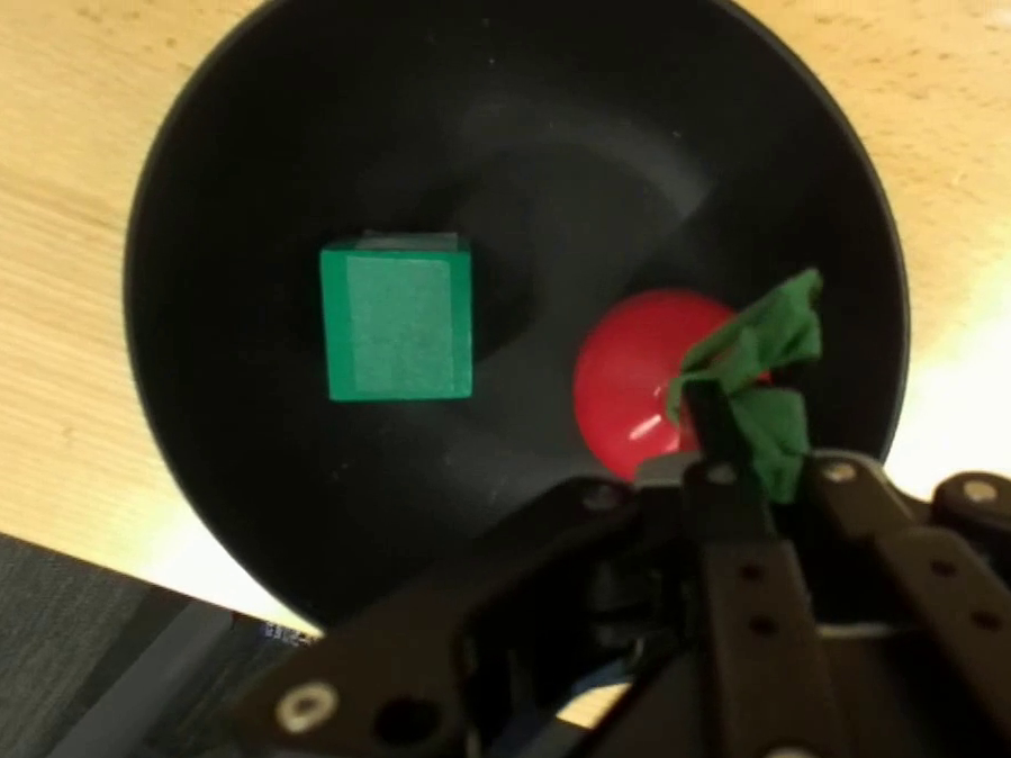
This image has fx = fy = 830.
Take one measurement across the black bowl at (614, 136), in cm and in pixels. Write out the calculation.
Physical span ≈ 16.3 cm
Edge pixels: (134, 366), (857, 140)
Span in the image = √((857 - 134)² + (366 - 140)²) = 757 px
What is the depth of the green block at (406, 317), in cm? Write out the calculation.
Physical span ≈ 3.7 cm
Edge pixels: (324, 319), (470, 316)
Span in the image = √((470 - 324)² + (319 - 316)²) = 146 px
Distance from the camera = focal length · physical span / span in the image = 830 · 3.7 / 146 = 21.0 cm
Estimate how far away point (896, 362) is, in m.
0.17
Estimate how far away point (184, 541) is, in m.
0.28
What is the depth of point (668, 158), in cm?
22.1
